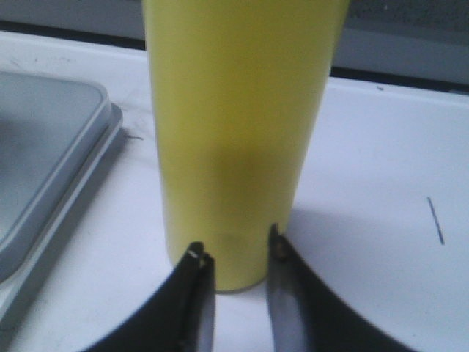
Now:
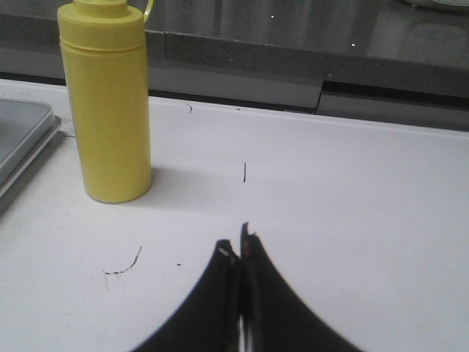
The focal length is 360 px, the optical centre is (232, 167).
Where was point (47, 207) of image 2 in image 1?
[102, 295]
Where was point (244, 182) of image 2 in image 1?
[442, 243]
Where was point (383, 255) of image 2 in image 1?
out of view
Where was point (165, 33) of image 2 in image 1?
out of view
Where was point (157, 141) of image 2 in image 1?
hidden
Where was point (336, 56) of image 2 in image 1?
out of view
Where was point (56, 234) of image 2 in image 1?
out of view
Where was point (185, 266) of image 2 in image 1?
out of view
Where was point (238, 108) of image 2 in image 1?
[380, 88]
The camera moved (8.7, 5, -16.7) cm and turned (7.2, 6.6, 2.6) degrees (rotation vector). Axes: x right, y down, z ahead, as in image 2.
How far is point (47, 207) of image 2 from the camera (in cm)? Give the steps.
In image 1: (102, 295)
Lens distortion: small
Without the rotation = (102, 295) rotated by (-7.2, -6.6, -2.6) degrees = (51, 365)
Shift in y = 365 − 207 = 158 px
Pixels from centre = 365 − 167 = 198 px
Depth = (focal length × move down − pixels from centre × move ahead) / shift = (360 × 5 − 198 × (-16.7)) / 158 = (1800 − (-3306.6)) / 158 = 5106.6 / 158 = 32.3 cm
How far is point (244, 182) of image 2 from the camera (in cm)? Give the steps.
In image 1: (442, 243)
Lens distortion: small
Without the rotation = (442, 243) rotated by (-7.2, -6.6, -2.6) degrees = (399, 277)
Shift in x = 399 − 244 = 155 px
Pixels from centre = 399 − 232 = 167 px
Depth = (focal length × move right − pixels from centre × move ahead) / shift = (360 × 8.7 − 167 × (-16.7)) / 155 = (3132 − (-2788.9)) / 155 = 5920.9 / 155 = 38.2 cm
